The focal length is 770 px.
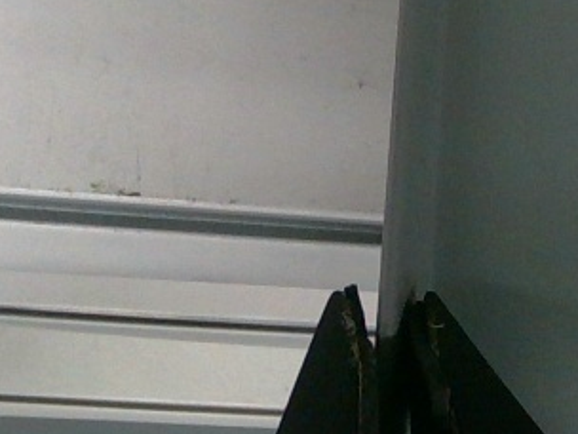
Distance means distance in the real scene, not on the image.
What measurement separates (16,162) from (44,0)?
53 mm

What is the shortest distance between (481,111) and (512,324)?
0.031 metres

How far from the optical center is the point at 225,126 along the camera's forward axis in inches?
9.04

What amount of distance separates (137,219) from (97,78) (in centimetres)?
4.5

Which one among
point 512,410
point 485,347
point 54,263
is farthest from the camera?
point 54,263

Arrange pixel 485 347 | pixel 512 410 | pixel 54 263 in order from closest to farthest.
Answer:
pixel 512 410 → pixel 485 347 → pixel 54 263

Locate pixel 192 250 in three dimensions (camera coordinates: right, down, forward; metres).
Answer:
(-0.028, 0.009, 0.225)

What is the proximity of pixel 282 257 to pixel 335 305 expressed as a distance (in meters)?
0.134

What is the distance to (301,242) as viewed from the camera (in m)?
0.225

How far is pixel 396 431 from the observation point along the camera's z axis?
0.093 meters

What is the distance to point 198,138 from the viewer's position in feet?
0.749

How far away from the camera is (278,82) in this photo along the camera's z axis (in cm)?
23.3

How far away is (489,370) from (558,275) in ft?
0.103

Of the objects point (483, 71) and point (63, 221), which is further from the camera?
point (63, 221)

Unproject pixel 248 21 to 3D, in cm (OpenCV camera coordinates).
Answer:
(-1.3, -6.2, 23.7)

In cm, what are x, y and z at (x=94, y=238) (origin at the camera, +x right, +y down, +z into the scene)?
(-5.6, 0.6, 22.3)

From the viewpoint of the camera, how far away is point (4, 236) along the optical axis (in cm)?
22.1

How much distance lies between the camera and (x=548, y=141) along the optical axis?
0.111 meters

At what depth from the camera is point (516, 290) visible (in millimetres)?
107

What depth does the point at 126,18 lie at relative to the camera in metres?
0.236

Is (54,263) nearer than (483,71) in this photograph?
No

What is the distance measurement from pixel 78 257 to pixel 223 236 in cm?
4.2
